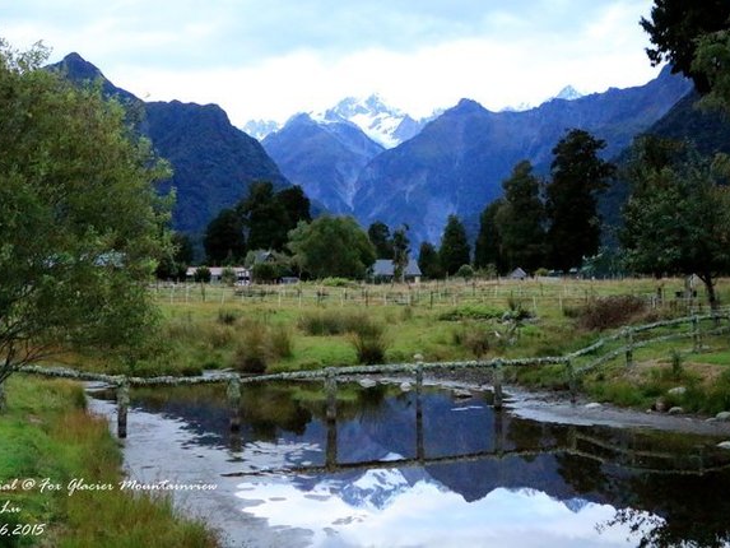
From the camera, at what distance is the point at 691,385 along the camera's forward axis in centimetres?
2383

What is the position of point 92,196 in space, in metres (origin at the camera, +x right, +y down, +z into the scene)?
(-3.84, -1.08, 10.48)

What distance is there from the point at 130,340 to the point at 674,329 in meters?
27.5

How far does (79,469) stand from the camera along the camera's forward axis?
15.3 metres

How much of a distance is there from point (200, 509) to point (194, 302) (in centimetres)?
3978

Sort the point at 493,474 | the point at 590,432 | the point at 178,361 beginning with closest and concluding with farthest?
the point at 493,474, the point at 590,432, the point at 178,361

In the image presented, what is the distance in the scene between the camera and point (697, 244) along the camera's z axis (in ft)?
105

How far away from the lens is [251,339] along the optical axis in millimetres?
34541

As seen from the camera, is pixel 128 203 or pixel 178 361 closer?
pixel 128 203

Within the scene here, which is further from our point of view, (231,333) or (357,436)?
(231,333)

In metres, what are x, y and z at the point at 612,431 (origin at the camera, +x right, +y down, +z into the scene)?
(7.08, 4.51, 21.50)

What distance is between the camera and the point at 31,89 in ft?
32.2

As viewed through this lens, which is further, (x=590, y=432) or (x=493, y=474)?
(x=590, y=432)

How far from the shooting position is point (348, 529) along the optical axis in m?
13.7

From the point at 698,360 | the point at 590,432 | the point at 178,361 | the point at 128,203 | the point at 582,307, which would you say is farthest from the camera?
the point at 582,307

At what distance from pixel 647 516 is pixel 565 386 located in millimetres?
14874

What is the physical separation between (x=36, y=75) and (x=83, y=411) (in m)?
15.2

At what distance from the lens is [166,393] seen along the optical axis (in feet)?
98.9

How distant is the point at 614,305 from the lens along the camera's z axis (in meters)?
38.8

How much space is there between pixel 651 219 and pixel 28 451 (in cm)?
2768

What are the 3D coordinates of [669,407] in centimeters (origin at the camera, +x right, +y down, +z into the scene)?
(958, 419, 2362)

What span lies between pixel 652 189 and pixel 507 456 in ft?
78.6

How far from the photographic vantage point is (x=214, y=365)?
115ft
